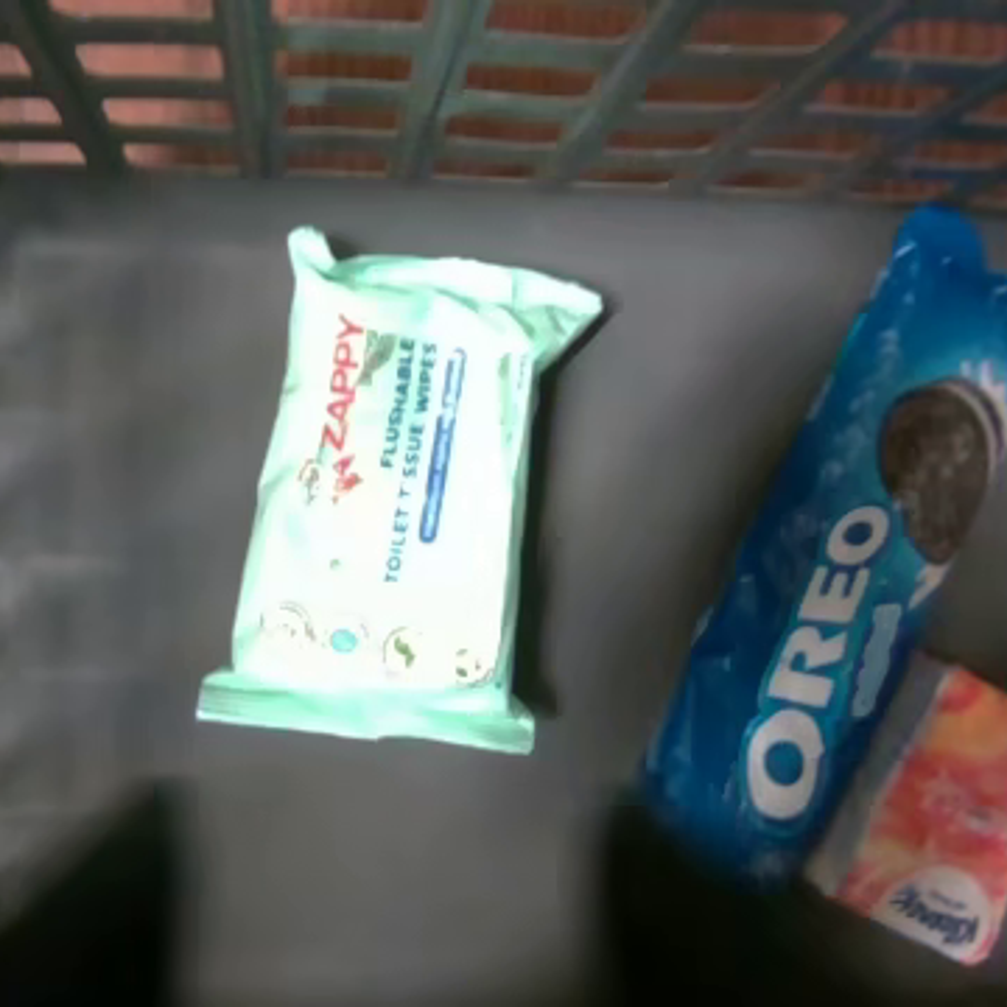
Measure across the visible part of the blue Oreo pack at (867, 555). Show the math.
True size ≈ 4.8 cm
Endpoints: (764, 504), (934, 589)
Size in the image = √((934 - 764)² + (589 - 504)²) = 190 px
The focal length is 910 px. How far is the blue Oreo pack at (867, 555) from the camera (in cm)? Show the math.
Depth = focal length × true size / size in the image = 910 × 4.8 / 190 = 23.0 cm
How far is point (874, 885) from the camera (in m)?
0.241
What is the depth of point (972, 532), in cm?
26.3
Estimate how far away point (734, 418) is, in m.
0.255
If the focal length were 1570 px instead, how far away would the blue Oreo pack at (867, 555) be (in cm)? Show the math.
Depth = focal length × true size / size in the image = 1570 × 4.8 / 190 = 39.7 cm
